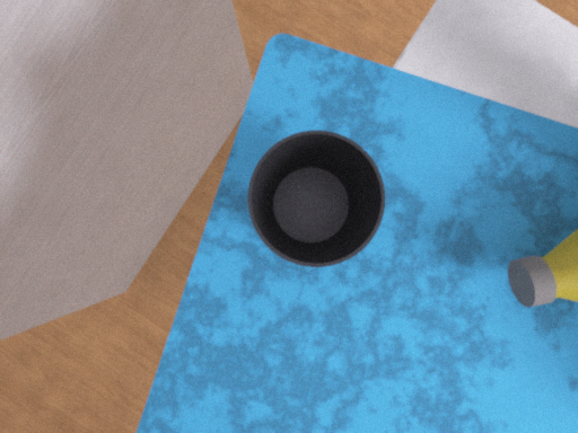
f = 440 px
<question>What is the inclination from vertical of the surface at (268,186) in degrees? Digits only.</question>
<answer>12</answer>
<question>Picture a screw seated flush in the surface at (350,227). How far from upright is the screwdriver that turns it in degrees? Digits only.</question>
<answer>77</answer>
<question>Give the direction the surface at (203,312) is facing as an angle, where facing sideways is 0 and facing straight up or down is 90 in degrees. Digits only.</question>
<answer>90</answer>
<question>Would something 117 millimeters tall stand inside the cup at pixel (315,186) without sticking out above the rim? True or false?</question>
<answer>False.</answer>
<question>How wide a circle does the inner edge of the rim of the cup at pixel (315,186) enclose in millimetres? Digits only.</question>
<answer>70</answer>
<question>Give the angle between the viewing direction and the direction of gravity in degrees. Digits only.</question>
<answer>2</answer>
